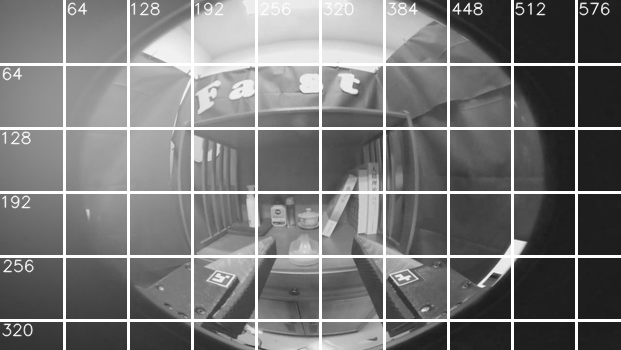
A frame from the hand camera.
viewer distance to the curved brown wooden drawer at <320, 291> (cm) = 28.0
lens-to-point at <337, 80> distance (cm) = 106.6
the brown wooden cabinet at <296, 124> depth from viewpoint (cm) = 36.7
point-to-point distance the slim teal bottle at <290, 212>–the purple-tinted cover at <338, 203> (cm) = 21.7
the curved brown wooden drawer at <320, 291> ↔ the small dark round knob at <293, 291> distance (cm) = 6.5
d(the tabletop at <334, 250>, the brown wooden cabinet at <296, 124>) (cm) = 38.9
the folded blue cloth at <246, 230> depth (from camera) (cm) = 47.4
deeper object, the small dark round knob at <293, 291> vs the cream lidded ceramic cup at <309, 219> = cream lidded ceramic cup
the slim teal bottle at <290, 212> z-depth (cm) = 59.3
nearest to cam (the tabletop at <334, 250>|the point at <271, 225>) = tabletop at <334, 250>
